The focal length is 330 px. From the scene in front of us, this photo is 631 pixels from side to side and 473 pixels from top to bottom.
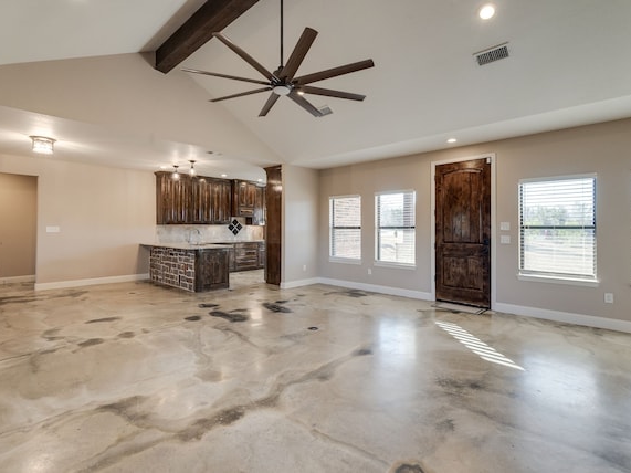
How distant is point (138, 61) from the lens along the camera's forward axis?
4.64 m

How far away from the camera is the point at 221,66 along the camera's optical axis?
4738mm

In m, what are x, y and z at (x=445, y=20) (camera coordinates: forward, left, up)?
(3.27, -1.29, 2.14)

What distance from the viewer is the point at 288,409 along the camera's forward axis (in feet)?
7.59

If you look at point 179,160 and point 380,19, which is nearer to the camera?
point 380,19

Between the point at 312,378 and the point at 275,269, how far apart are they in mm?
4394

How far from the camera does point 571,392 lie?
2.59 meters

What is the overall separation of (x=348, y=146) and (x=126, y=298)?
187 inches

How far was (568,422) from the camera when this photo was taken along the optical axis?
219 cm

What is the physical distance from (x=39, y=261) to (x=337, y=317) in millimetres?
6219

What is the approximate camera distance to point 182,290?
6588 millimetres

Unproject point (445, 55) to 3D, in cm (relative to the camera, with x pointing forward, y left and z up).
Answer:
(361, -142, 197)

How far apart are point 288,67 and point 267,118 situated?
3026mm

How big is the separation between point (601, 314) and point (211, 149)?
6.19 meters

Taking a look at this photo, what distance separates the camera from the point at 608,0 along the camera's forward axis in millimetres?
2734

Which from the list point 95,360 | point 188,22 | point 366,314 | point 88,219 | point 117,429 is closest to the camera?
point 117,429

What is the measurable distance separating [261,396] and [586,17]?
13.7ft

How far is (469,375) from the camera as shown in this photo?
290 cm

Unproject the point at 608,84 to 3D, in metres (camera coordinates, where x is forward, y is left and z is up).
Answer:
(3.35, -2.95, 1.53)

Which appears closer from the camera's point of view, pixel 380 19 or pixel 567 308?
pixel 380 19

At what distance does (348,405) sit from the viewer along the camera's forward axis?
2.39 m

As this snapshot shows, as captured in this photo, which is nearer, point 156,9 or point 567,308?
point 156,9

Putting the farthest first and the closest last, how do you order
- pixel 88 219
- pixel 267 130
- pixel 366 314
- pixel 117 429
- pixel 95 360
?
1. pixel 88 219
2. pixel 267 130
3. pixel 366 314
4. pixel 95 360
5. pixel 117 429
